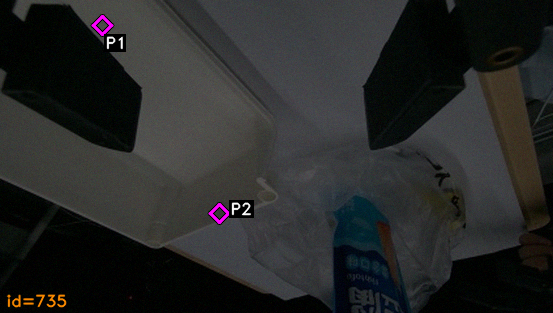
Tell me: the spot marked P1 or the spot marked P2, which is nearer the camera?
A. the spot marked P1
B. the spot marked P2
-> A.
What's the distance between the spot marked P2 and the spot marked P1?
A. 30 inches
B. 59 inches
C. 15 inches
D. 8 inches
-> D.
